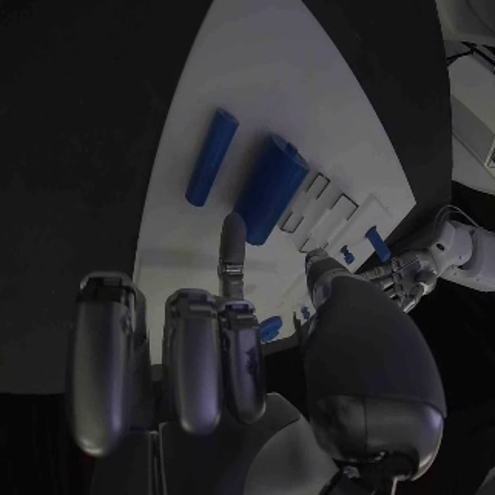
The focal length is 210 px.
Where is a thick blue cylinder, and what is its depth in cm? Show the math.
Location: (222, 130)
Opposite edges: (192, 204), (229, 113)
Apparent size = sqrt((229 - 192)^2 + (204 - 113)^2) = 98 px
Physical size ≈ 5.0 cm
Distance from the camera = focal length * physical size / apparent size = 210 * 5.0 / 98 = 10.7 cm
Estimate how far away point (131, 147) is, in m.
0.097
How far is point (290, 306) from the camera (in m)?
0.362
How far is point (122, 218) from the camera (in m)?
0.123
